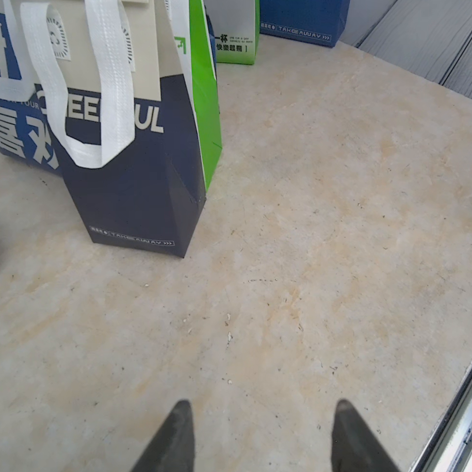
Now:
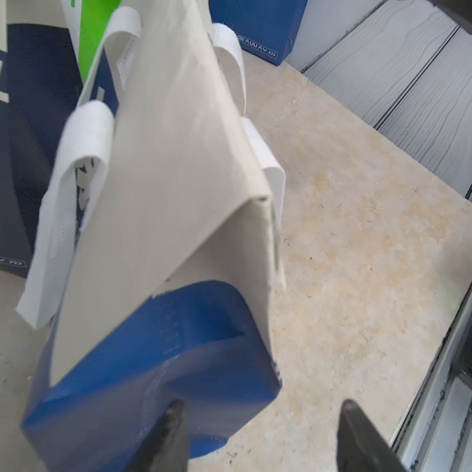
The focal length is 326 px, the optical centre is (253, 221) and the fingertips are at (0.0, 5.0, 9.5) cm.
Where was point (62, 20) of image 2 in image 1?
[180, 69]
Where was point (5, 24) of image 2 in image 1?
[158, 83]
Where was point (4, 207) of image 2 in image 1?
[160, 205]
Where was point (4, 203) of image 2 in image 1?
[160, 202]
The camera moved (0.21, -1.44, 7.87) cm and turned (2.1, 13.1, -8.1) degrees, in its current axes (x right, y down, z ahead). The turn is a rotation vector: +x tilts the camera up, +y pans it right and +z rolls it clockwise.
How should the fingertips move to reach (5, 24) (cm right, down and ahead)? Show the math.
In image 1: (158, 83)
Lens distortion: small
Corrected for the turn = (158, 83) rotated by (-2.1, -13.1, 8.1) degrees = (95, 67)
Shift in x = 95 - 5 = 90 px
Pixels from centre = 95 - 253 = -158 px
Depth = (focal length * move right - pixels from centre * move ahead) / shift = (326 * 0.21 - (-158) * 7.87) / 90 = (68.46 - (-1243.46)) / 90 = 1311.92 / 90 = 14.6 cm
Right of the camera: about -11.2 cm
Down from the camera: about -8.3 cm
From the fingertips = (right, down, depth) - fingertips = (-11.2, -8.3, 14.6) - (0.0, 5.0, 9.5) = (-11.2, -13.3, 5.1) cm
Is that point where the fingertips would close? no
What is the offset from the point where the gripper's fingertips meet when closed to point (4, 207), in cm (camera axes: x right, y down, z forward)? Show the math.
In image 1: (160, 205)
Lens distortion: small
Corrected for the turn = (160, 205) rotated by (-2.1, -13.1, 8.1) degrees = (75, 196)
Shift in x = 75 - 4 = 71 px
Pixels from centre = 75 - 253 = -178 px
Depth = (focal length * move right - pixels from centre * move ahead) / shift = (326 * 0.21 - (-178) * 7.87) / 71 = (68.46 - (-1400.86)) / 71 = 1469.32 / 71 = 20.7 cm
Right of the camera = (x - centre x) * depth / focal length = (4 - 253) * 20.7 / 326 = -15.8 cm
Down from the camera = (y - centre y) * depth / focal length = (207 - 221) * 20.7 / 326 = -0.9 cm
From the fingertips = (right, down, depth) - fingertips = (-15.8, -0.9, 20.7) - (0.0, 5.0, 9.5) = (-15.8, -5.9, 11.2) cm
Is that point where the fingertips would close? no
